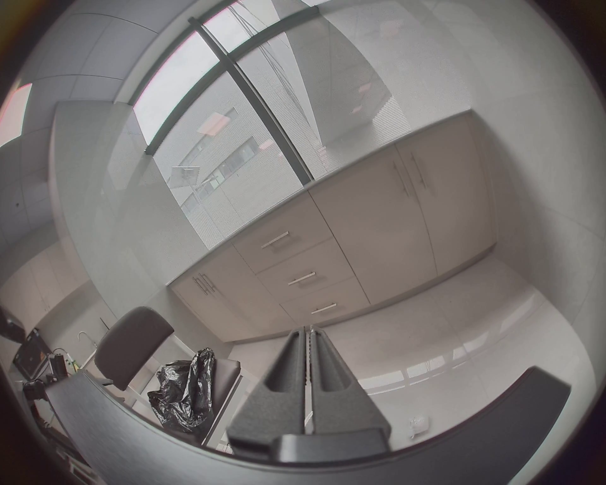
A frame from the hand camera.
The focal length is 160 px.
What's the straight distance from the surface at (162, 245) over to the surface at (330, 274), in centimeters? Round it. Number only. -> 134
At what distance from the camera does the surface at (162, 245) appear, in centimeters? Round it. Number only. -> 109
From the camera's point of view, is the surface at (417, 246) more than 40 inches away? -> no
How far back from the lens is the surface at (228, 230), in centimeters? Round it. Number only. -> 134
